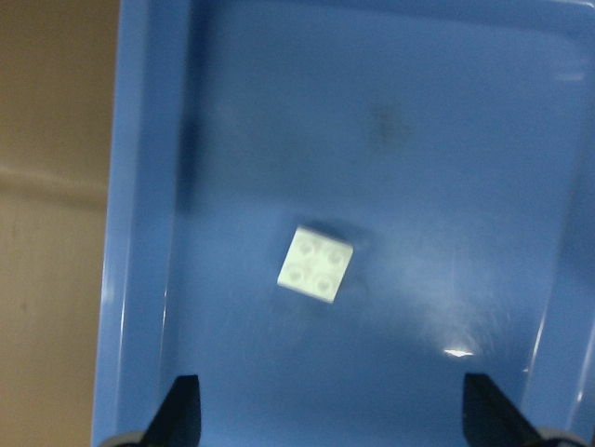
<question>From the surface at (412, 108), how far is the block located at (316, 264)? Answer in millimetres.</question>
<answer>112</answer>
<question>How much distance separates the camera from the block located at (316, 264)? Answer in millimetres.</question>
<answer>266</answer>
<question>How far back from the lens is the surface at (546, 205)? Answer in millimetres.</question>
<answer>264</answer>
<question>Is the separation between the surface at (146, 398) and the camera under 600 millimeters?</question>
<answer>yes</answer>
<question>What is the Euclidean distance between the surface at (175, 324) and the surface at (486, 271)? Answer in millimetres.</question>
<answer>206</answer>
